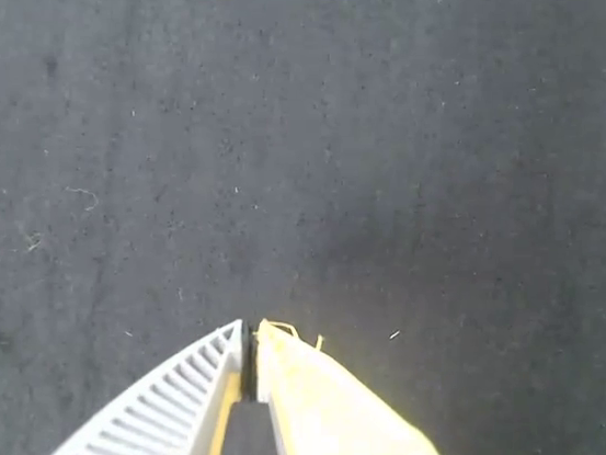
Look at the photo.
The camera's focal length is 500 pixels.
Query: how much behind the point at (304, 409) is the point at (402, 340)
Measure in m. No need to be exact. Format: JSON
Result: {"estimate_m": 0.09}
Query: What's the range from the camera to the point at (573, 144)? Measure in m. No need to be exact. Format: JSON
Result: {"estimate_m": 0.18}
Query: What's the z-distance of the point at (107, 247) from the camera? Measure in m. No need to be exact. Format: JSON
Result: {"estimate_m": 0.17}
Query: the point at (424, 325) further than 0.42 m from cam
Format: JSON
Result: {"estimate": false}
Query: What distance is there between the point at (522, 40) and the point at (304, 409)? Measure in m. No need to be exact. Format: JSON
Result: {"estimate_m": 0.15}
